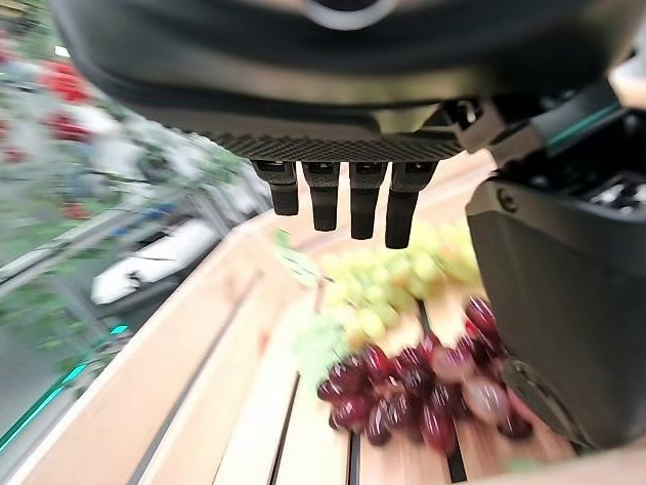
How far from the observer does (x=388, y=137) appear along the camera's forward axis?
0.070 m

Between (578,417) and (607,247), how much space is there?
50mm

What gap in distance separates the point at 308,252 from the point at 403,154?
0.371m

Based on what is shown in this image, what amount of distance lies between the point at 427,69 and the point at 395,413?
20.8 centimetres

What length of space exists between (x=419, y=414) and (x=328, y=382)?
7.2cm

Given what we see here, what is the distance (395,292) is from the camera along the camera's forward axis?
0.303m

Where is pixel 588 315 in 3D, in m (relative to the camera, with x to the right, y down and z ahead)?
(0.048, 0.013, 0.053)

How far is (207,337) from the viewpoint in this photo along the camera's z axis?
32.2cm

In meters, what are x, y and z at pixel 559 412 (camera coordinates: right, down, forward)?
(0.060, 0.043, 0.075)

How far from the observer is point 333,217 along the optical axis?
0.165 metres

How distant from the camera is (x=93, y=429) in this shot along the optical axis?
212mm

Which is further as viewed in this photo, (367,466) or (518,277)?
(367,466)

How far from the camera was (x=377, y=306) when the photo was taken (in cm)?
30.2

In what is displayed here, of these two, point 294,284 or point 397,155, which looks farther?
point 294,284

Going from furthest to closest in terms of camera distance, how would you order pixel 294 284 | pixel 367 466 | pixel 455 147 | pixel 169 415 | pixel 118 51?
pixel 294 284
pixel 169 415
pixel 367 466
pixel 455 147
pixel 118 51

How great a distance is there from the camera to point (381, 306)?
301 mm

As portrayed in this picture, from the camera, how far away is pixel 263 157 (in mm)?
88
